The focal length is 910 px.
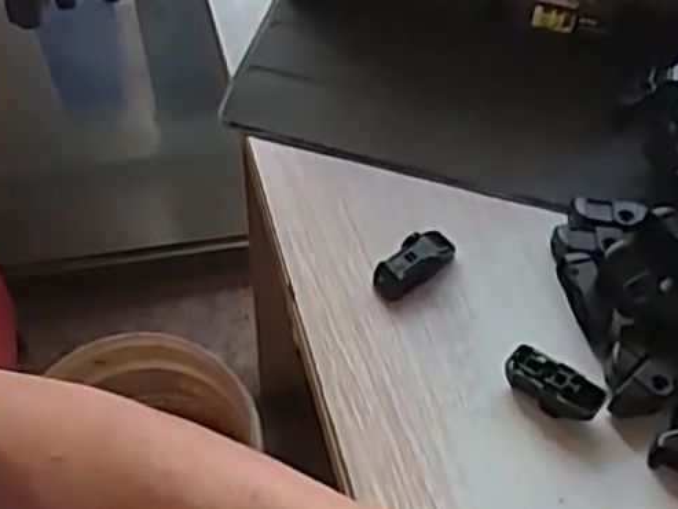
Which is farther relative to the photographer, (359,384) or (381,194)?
(381,194)

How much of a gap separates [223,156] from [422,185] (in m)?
1.031

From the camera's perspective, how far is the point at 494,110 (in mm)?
574

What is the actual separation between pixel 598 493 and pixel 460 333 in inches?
3.91

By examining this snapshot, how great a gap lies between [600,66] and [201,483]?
36.3 cm

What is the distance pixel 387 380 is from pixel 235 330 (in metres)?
0.895

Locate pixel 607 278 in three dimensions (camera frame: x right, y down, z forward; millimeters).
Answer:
(132, 12, 451)

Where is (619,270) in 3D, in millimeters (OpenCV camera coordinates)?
(137, 8, 448)

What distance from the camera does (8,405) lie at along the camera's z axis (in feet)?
1.169

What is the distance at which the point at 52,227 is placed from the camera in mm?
1438

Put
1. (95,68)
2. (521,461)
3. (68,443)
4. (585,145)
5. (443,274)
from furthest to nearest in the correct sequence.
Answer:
(95,68) > (585,145) > (443,274) > (521,461) > (68,443)

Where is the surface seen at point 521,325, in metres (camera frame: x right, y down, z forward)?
(0.092, 0.036, 0.461)

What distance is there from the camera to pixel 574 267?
0.467 m

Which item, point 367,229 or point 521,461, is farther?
point 367,229

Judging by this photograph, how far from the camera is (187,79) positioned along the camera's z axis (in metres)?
1.248

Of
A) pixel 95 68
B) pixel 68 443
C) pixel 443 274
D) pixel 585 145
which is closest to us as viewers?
pixel 68 443

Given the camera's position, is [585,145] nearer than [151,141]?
Yes

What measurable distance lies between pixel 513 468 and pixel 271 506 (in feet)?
0.400

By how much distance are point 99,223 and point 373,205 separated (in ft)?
3.424

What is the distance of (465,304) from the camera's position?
0.470 metres

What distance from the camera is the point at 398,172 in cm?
51.9

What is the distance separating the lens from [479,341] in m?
0.455

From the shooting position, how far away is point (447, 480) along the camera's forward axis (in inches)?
16.32
